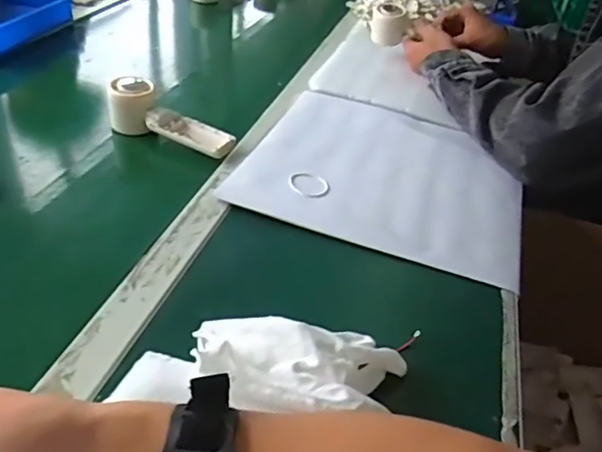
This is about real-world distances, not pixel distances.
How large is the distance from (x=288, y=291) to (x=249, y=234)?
78 millimetres

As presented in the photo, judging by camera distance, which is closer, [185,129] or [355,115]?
[185,129]

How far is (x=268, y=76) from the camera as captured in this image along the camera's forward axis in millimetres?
1744

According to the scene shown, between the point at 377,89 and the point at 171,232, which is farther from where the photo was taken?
the point at 377,89

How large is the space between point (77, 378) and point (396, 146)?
456 millimetres

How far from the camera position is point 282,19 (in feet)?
5.53

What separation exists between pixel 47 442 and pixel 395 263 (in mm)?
353

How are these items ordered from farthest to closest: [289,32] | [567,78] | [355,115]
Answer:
[289,32], [355,115], [567,78]

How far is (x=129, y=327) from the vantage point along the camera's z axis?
431mm

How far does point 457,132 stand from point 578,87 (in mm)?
163

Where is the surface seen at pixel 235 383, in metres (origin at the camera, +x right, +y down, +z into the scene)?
(-0.044, 0.105, 0.363)

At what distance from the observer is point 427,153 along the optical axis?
682 mm

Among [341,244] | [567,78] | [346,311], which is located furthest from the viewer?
[567,78]

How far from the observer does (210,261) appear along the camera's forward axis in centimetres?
49.8

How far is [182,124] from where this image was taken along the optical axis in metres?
0.66

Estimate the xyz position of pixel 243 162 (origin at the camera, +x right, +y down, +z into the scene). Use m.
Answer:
(-0.068, -0.075, 0.630)

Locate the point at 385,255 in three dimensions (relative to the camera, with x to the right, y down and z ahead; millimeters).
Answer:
(85, 30, 541)

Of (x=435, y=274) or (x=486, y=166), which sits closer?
(x=435, y=274)

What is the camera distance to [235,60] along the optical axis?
170.7cm

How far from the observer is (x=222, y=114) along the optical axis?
172.1 centimetres

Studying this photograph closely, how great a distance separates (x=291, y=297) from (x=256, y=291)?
33mm

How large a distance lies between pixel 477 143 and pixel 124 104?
0.45 m

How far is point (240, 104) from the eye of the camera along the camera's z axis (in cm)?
173.5
